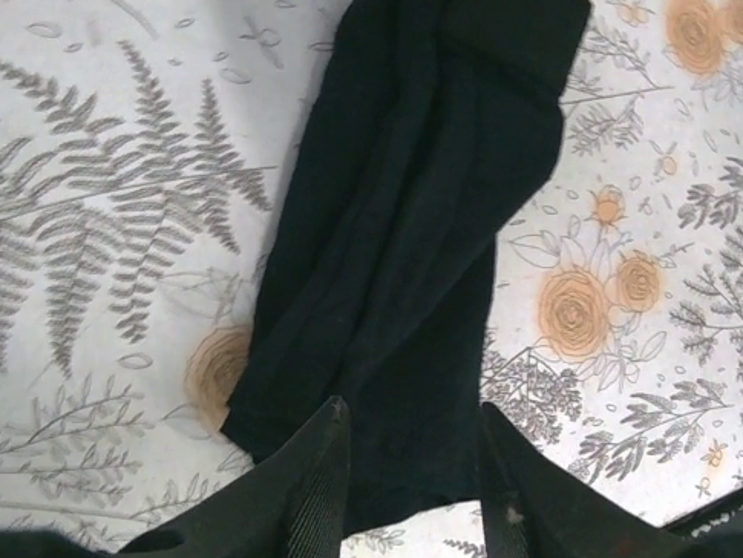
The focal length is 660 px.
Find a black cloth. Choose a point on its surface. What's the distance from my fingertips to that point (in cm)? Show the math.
Where the fingertips would meet: at (414, 413), depth ≈ 14.9 cm
Black cloth: at (432, 132), depth ≈ 23.0 cm
Ahead = object depth - fingertip depth = 23.0 - 14.9 = 8.1 cm
Right of the fingertips ≈ 0.5 cm
Down from the fingertips ≈ -8.8 cm
Straight-line distance = √(ahead² + right² + down²) = √(8.1² + 0.5² + (-8.8)²) = 12.0 cm
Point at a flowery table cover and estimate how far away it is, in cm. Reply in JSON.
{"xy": [40, 108], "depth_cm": 20.6}
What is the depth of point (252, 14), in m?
0.24
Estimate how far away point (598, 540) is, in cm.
7.5
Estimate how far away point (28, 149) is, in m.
0.20
